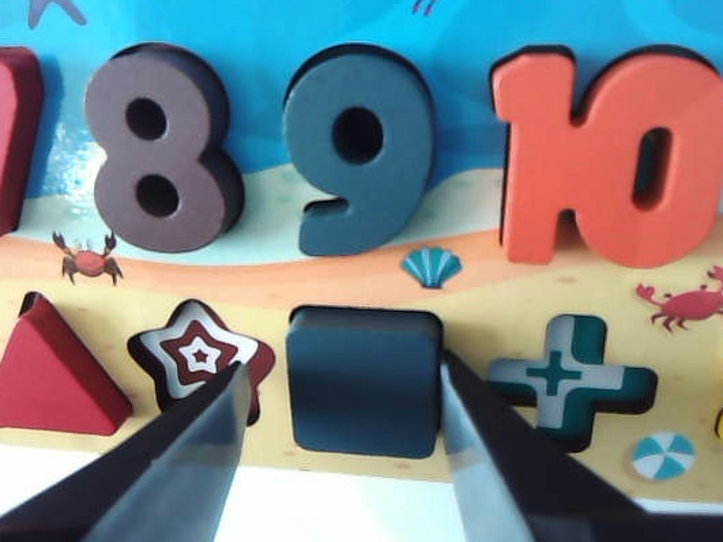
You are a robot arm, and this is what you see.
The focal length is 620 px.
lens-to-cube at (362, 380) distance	0.131 m
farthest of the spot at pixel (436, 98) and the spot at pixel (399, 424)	The spot at pixel (399, 424)
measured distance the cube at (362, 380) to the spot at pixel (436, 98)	0.059 m
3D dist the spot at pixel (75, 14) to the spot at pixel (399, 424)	0.103 m
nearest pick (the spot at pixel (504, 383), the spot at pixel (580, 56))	The spot at pixel (580, 56)
